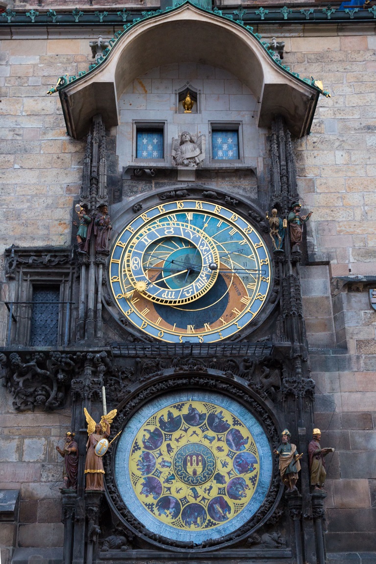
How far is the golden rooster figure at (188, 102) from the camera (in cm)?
1315.6
